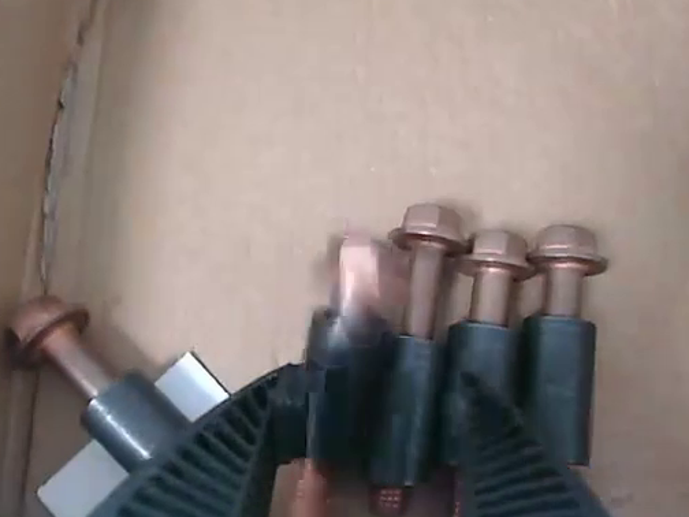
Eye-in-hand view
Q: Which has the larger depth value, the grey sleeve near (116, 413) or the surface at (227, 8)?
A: The farther one is the surface at (227, 8).
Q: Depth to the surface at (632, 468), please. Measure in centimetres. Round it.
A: About 15 centimetres.
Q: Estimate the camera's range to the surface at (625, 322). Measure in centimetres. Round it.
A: Somewhere near 16 centimetres.
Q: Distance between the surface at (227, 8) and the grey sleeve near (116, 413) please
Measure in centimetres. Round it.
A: Straight line: 12 centimetres.
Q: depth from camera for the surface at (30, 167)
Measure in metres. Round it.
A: 0.16 metres.
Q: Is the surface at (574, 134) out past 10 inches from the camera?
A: No.
